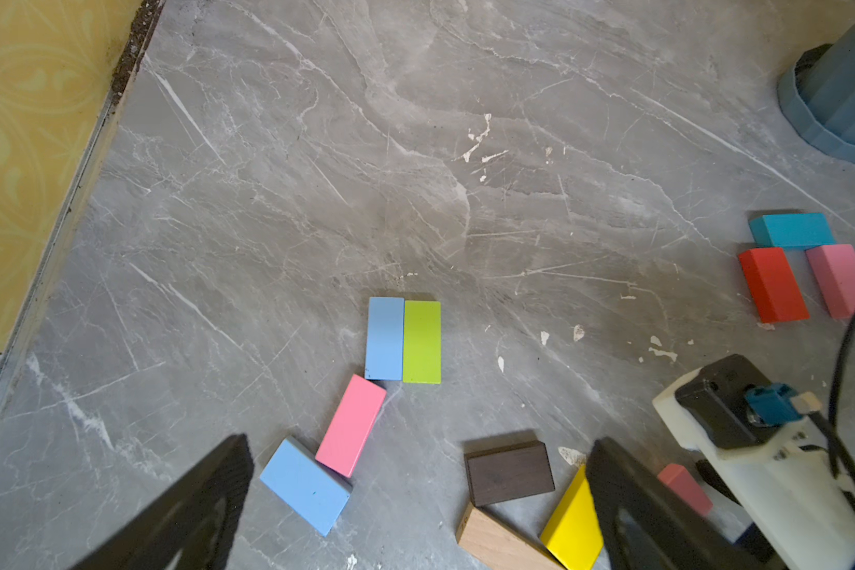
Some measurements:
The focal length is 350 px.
### After giving the photo a quarter turn to the left, is the gripper above or below the pink block near column 350, row 426?
above

### Suppose the image is mirrored top-to-bottom; is the green block near column 421, row 342 then positioned higher in it than the light blue block near column 305, row 486?
no

